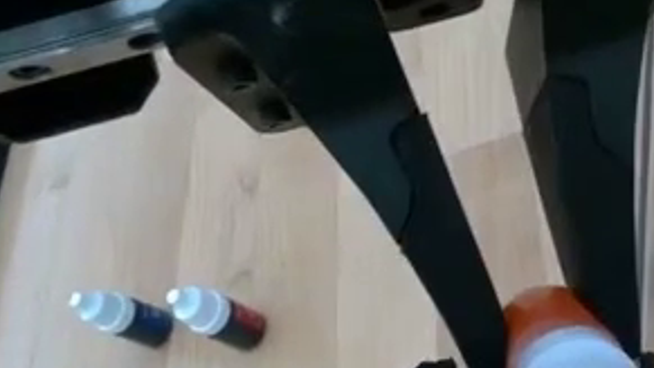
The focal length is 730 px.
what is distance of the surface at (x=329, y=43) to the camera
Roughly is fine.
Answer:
around 11 cm
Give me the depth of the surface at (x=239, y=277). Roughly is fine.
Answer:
around 37 cm
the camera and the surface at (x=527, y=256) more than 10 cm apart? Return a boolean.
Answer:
true
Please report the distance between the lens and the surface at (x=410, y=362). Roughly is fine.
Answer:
around 29 cm
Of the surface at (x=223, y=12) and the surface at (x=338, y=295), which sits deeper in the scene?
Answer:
the surface at (x=338, y=295)
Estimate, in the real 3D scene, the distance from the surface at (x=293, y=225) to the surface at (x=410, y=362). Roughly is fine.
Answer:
around 10 cm
